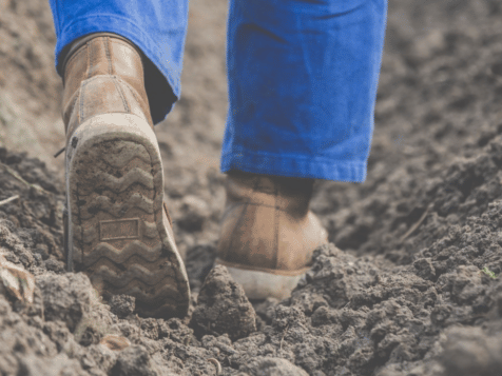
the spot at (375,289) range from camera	4.3 feet.
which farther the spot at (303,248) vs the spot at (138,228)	The spot at (303,248).
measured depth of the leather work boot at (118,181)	3.9 feet.
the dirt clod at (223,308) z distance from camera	4.3 feet.
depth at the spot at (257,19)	4.5 feet.
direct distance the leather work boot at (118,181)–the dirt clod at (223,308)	0.6 feet.
